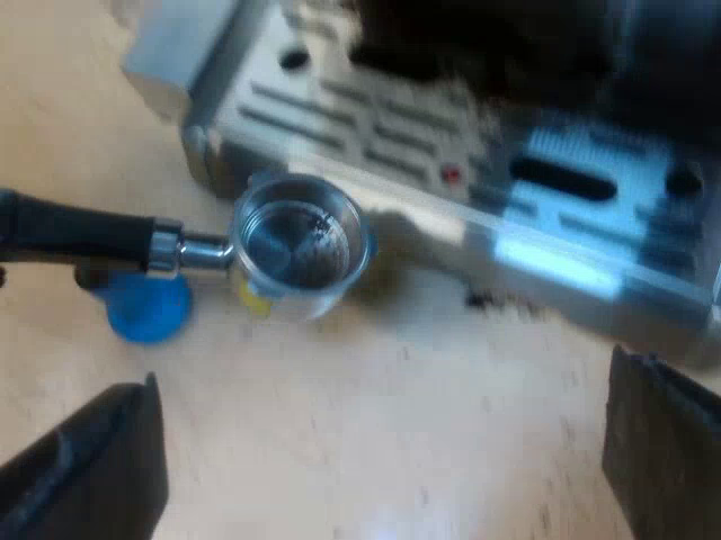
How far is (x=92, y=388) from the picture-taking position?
0.412m

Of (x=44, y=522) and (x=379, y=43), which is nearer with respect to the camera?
(x=44, y=522)

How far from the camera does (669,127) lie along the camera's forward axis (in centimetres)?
35.7

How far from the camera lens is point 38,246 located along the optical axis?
27.9cm

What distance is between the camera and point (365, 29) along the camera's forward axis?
40.2 centimetres

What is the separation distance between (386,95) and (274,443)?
0.206 meters

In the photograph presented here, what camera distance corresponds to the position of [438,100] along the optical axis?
15.00 inches

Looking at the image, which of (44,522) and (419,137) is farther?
(419,137)

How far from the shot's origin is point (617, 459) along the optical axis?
0.108 m

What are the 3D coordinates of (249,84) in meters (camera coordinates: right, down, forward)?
(-0.070, -0.115, 0.401)

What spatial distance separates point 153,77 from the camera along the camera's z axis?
1.383ft

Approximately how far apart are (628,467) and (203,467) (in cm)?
32.1

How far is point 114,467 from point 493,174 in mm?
304

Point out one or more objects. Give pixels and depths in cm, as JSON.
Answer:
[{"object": "blue tamper", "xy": [147, 309], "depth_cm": 40.1}]

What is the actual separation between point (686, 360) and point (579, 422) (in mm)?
63

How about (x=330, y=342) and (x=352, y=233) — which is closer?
(x=352, y=233)

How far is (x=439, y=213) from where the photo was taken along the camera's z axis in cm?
36.0

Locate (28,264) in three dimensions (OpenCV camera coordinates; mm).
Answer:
(-220, -11, 447)
